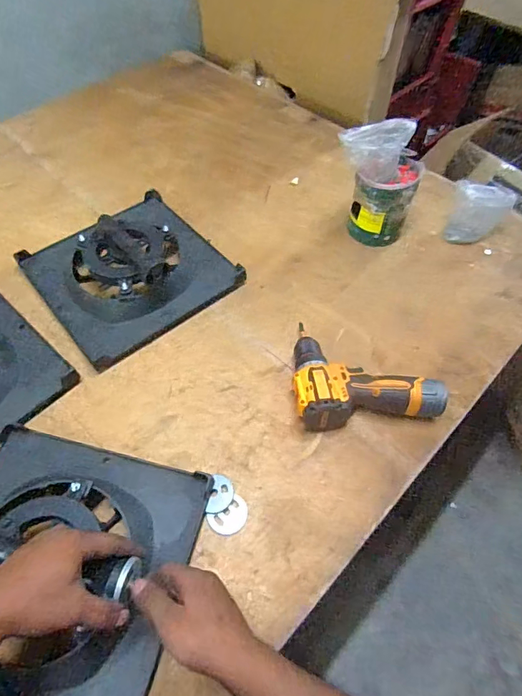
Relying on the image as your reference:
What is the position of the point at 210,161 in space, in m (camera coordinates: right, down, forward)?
(-0.112, -0.409, 0.960)

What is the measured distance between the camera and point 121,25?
43.48 inches

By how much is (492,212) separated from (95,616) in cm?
84.0

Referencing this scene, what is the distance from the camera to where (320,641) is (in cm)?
115.6

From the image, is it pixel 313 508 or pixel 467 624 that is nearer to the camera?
pixel 313 508

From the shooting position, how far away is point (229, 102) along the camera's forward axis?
107.9cm

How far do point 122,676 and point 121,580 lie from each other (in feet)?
0.40

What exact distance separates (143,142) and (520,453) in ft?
4.53

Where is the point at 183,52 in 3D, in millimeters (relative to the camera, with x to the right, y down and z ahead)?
(-225, -854, 1265)

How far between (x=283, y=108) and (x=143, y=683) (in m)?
1.13

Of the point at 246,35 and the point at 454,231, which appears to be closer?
the point at 454,231

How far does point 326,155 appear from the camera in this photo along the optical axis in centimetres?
97.4

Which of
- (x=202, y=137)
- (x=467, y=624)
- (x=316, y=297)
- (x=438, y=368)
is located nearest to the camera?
(x=438, y=368)

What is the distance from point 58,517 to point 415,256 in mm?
697

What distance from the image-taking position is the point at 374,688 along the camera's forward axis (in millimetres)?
1103

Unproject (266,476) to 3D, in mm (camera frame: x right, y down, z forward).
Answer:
(8, 169, 578)

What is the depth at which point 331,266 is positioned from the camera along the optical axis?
2.603 feet

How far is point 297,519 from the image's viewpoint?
548 mm

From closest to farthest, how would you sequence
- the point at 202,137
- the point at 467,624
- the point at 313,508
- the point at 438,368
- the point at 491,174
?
the point at 313,508
the point at 438,368
the point at 202,137
the point at 467,624
the point at 491,174

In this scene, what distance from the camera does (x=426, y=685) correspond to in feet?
3.57

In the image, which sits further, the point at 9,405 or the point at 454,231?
the point at 454,231

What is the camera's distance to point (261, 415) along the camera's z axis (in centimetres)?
63.3

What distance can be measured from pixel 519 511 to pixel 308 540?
3.775ft
